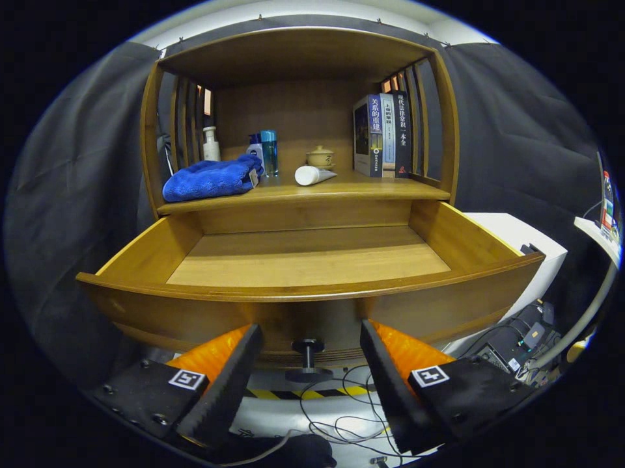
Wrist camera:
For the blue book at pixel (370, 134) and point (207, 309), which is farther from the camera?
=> the blue book at pixel (370, 134)
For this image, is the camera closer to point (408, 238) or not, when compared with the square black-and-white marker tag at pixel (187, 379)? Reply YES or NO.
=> NO
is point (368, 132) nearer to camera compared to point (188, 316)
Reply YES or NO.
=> NO
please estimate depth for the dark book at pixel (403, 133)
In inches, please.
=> 16.9 in
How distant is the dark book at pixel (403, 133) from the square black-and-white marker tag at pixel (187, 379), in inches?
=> 22.9 in
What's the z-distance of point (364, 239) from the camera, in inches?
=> 17.0 in
